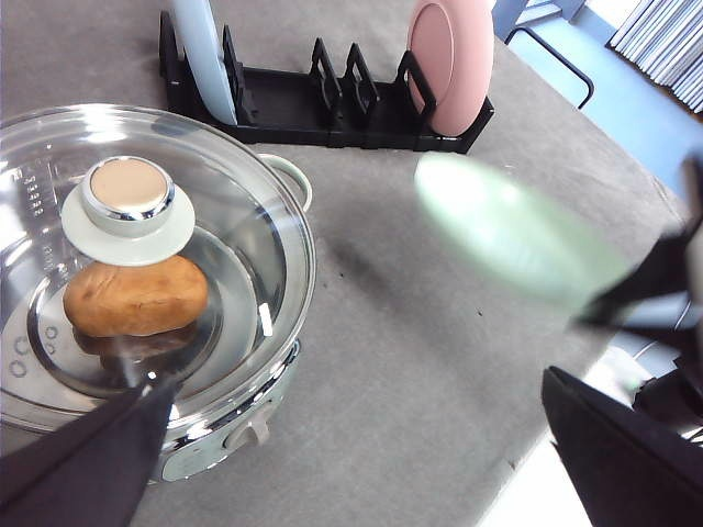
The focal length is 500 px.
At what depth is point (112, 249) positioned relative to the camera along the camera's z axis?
282 millimetres

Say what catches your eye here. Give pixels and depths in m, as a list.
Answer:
- pink plate (450, 60): 0.591 m
- black rack (331, 104): 0.625 m
- lid knob (127, 198): 0.274 m
- potato (135, 298): 0.344 m

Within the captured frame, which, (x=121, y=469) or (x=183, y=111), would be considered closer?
(x=121, y=469)

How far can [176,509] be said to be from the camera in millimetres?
369

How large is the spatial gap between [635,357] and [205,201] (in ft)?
1.755

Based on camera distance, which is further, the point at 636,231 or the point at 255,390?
the point at 636,231

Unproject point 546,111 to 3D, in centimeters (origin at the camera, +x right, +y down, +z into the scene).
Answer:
(32.0, -26.8, 88.6)

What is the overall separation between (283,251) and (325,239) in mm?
183

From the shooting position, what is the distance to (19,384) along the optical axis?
34.9cm

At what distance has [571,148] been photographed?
843 millimetres

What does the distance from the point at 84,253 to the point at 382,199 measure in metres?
0.395

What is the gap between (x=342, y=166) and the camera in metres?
0.632

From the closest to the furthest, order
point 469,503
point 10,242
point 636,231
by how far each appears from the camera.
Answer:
point 10,242 → point 469,503 → point 636,231

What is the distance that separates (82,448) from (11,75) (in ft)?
2.033

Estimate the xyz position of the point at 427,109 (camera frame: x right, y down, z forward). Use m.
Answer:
(0.081, -0.201, 0.654)

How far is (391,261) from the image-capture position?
57.0cm

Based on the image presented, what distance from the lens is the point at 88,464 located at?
0.074 meters

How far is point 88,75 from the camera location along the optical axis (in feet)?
1.877
